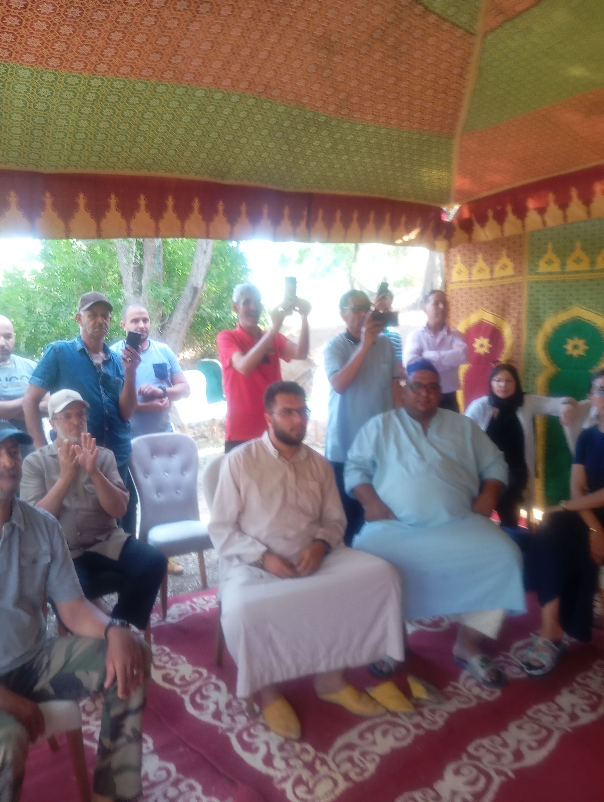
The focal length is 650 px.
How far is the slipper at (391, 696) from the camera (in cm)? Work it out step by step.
Opposite edges: (367, 689), (414, 709)
Physical size across the line of sight ≈ 21.7 cm
Apparent size = √((414 - 367)² + (709 - 689)²) = 51 px
Distance from the camera = focal length · physical size / apparent size = 650 · 21.7 / 51 = 276.6 cm
